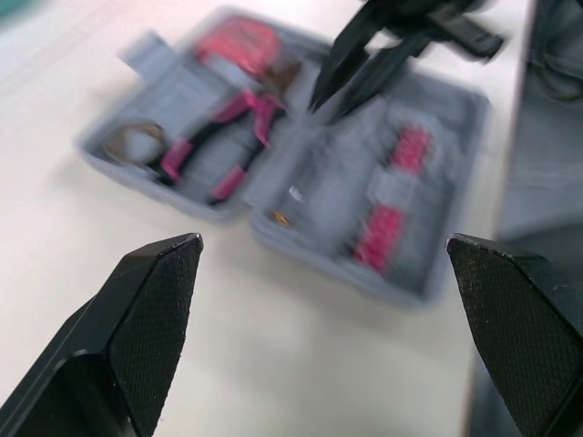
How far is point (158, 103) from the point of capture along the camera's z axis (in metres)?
0.27

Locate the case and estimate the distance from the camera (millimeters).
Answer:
(438,117), 283 millimeters

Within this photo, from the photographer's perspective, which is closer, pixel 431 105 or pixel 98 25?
pixel 431 105

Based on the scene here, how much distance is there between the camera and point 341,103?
0.21 meters

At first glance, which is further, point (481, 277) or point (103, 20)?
point (103, 20)

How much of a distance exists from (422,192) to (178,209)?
0.528ft

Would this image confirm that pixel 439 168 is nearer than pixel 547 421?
No

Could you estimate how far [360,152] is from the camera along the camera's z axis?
0.854ft

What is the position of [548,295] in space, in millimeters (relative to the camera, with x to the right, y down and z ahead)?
(46, 14, 64)

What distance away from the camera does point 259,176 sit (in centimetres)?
23.5

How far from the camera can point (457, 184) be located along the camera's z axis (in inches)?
9.50

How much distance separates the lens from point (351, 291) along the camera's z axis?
0.21m

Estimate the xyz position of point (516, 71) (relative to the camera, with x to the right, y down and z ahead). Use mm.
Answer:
(208, -135, 332)

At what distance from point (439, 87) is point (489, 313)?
0.26 m

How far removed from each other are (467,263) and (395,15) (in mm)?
167

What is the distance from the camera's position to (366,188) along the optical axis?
0.803 feet

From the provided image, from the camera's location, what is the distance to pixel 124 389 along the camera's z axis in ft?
0.20

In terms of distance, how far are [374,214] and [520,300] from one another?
0.16m
